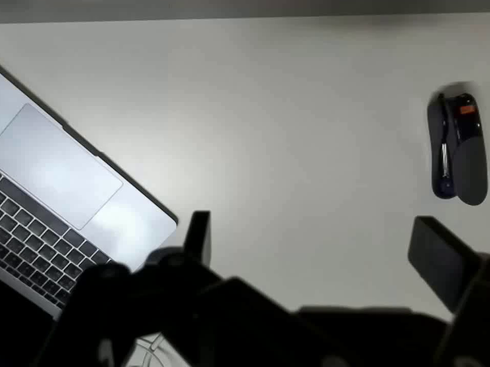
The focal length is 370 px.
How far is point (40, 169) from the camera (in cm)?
43.4
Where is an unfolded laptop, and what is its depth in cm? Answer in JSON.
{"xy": [37, 176], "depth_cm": 43.5}
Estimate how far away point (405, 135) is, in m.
0.455
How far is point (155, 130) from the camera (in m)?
0.434
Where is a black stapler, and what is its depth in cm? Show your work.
Location: (467, 145)
Edges: (453, 83), (460, 199)
Apparent size = √((460 - 453)² + (199 - 83)²) = 116 px
True size ≈ 13.7 cm
Depth = focal length · true size / apparent size = 370 · 13.7 / 116 = 43.7 cm
